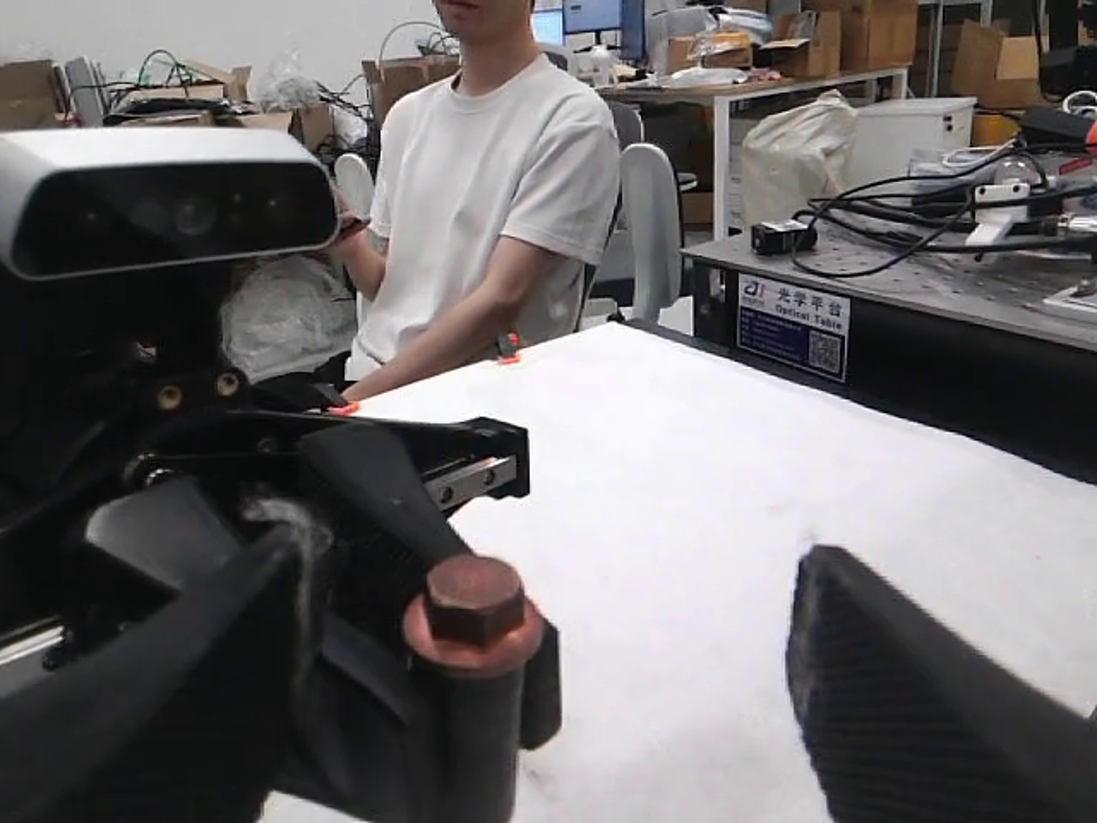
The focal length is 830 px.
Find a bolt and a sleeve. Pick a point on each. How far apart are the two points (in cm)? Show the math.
Bolt: pixel (473, 592), depth ≈ 12.1 cm
Sleeve: pixel (566, 198), depth ≈ 94.4 cm
Difference in the image plane ≈ 23.1 cm
Depth difference = 94.4 − 12.1 = 82.3 cm
Straight-line distance = √(difference in the image plane² + depth difference²) = √(23.1² + 82.3²) = 85.5 cm
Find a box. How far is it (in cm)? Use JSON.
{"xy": [996, 69], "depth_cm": 330.1}
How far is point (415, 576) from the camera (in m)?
0.14
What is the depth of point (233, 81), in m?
2.62
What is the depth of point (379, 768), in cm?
11.7
